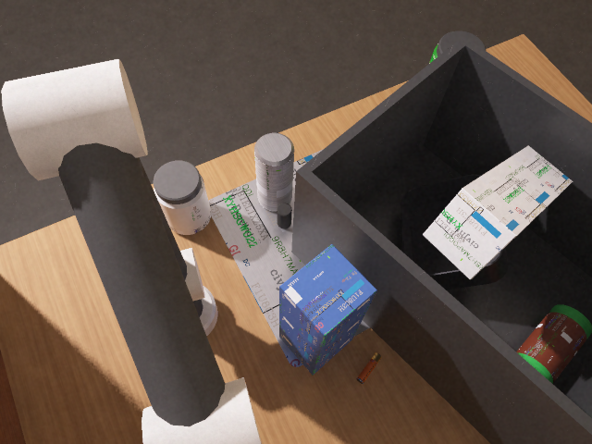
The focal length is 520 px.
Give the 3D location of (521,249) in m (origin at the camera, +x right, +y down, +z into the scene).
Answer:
(0.335, 0.041, 0.770)

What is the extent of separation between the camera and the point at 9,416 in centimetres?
62.6

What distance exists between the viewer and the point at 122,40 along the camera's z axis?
2135 millimetres

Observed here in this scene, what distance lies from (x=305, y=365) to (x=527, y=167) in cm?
36.8

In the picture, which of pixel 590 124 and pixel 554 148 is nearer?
pixel 590 124

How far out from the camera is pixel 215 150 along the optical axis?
1.90 m

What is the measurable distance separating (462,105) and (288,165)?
263 mm

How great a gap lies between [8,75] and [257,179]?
176.4 cm

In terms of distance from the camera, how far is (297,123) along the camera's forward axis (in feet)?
6.46

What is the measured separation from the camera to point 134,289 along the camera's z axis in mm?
295

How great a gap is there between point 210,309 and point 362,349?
8.31 inches

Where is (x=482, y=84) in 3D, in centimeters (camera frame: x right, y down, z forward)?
(24.4, -18.0, 67.6)

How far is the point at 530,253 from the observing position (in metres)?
0.77

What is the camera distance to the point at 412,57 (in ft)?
7.02

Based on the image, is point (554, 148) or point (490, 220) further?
point (554, 148)

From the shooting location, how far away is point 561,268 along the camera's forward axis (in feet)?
2.49

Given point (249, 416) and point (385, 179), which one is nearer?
point (249, 416)

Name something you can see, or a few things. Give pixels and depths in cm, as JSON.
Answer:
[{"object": "jar", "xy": [182, 197], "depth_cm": 67.4}, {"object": "cylinder", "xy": [284, 215], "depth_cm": 73.9}, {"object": "battery", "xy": [369, 368], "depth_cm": 67.9}, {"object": "can", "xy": [274, 170], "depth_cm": 68.3}]
